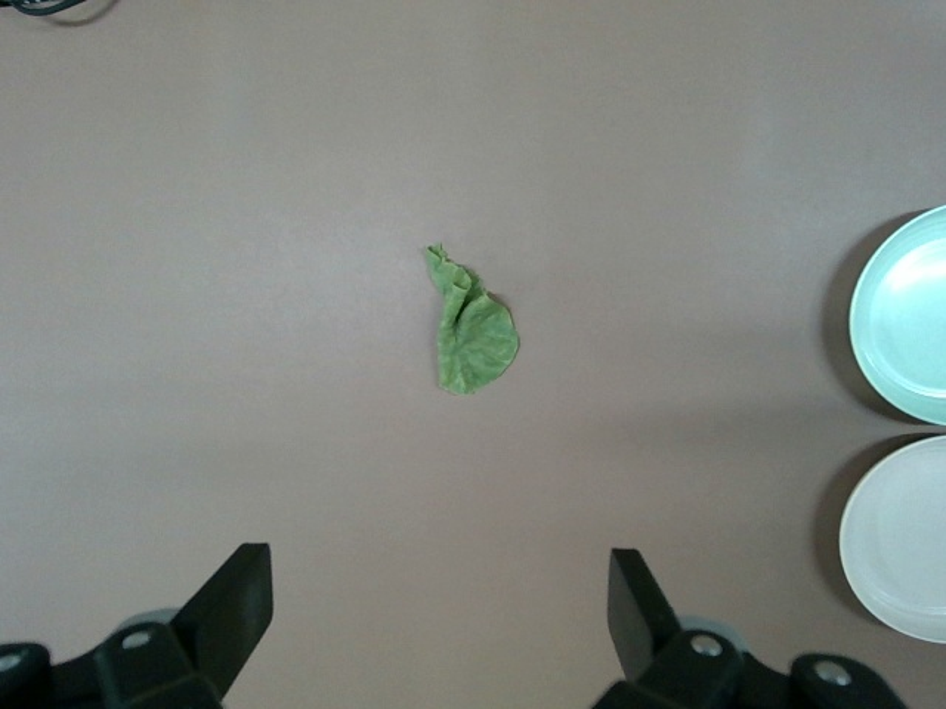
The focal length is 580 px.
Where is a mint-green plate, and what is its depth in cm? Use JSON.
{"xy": [897, 303], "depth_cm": 51.5}
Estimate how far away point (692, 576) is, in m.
0.571
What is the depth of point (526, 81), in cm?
53.8
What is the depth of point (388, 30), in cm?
54.8
